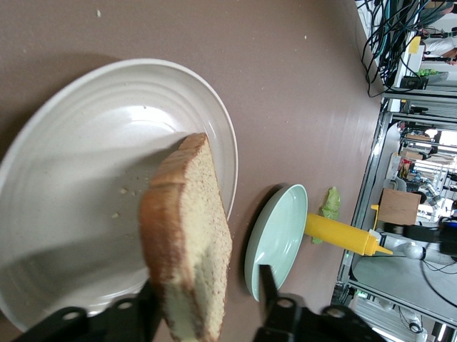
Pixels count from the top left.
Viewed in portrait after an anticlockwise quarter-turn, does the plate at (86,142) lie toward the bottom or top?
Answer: Bottom
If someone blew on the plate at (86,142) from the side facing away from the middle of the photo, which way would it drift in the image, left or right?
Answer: Right
